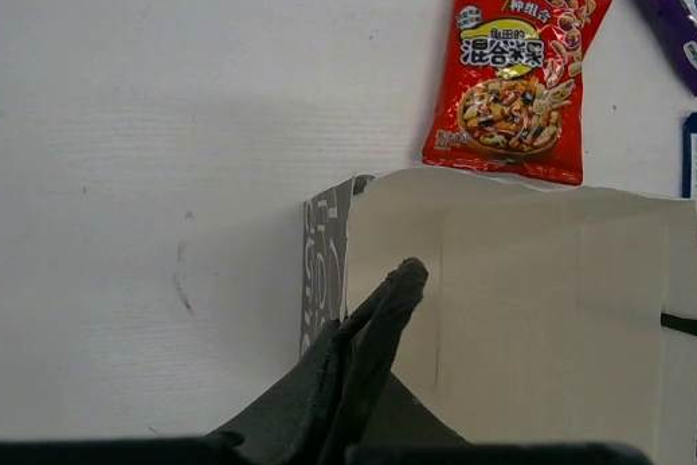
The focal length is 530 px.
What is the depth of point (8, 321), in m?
0.303
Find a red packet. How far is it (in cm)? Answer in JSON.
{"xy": [515, 79], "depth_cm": 33.5}
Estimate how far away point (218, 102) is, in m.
0.325
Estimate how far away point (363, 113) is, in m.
0.346
